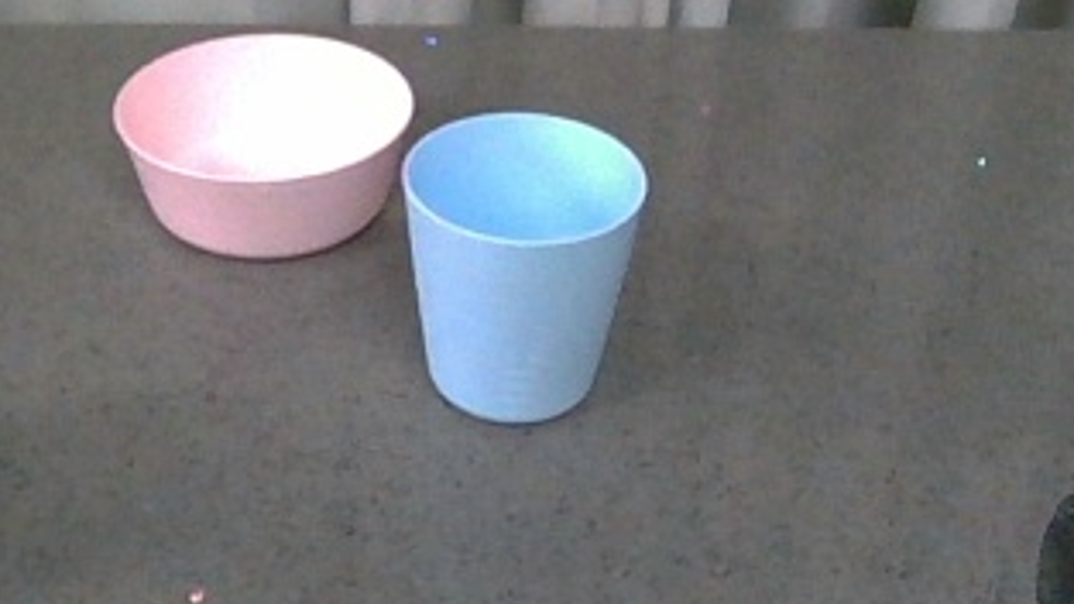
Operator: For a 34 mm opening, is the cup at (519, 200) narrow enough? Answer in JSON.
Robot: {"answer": false}
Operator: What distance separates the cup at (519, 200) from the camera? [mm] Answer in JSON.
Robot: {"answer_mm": 476}
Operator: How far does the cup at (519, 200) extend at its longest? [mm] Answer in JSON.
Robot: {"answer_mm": 103}
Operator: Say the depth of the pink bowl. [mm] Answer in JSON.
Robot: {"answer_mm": 605}
